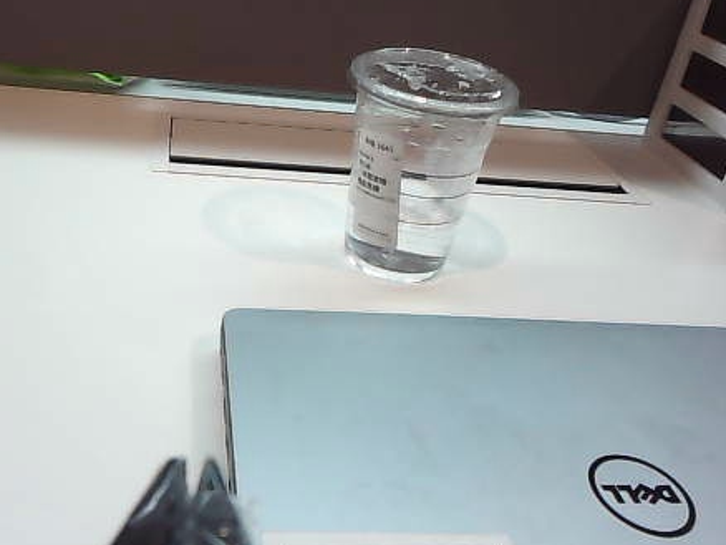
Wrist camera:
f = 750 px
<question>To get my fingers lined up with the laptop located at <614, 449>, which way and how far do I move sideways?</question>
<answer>Right: 0.154 meters</answer>
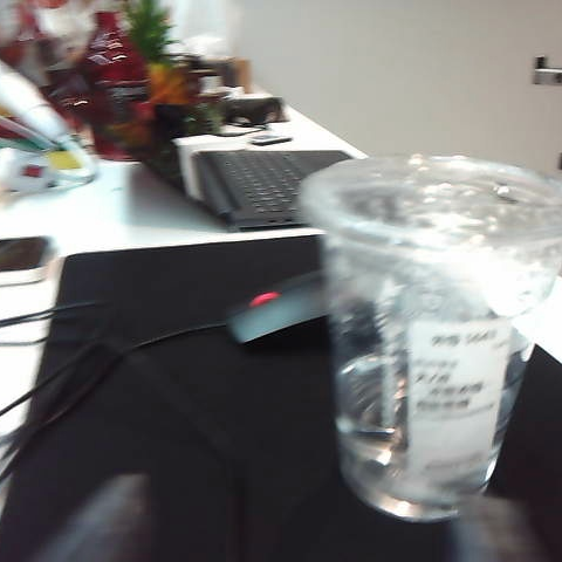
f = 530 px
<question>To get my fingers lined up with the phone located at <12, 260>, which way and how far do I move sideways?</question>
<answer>Left: 0.239 meters</answer>
